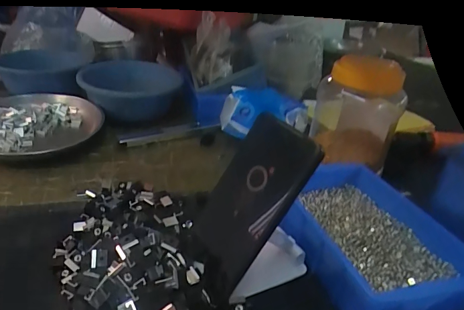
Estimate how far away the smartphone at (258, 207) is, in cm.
33.4
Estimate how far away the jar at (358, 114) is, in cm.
52.0
